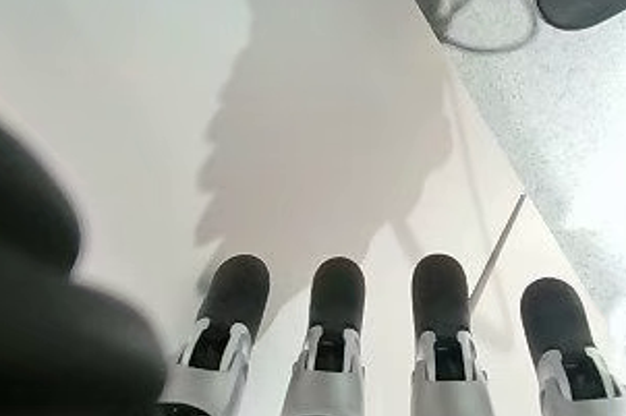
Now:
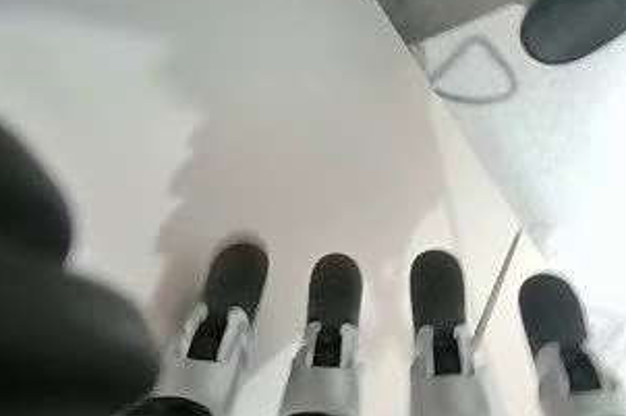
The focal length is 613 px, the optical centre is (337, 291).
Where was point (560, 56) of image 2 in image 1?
[574, 21]
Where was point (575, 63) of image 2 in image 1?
[589, 28]
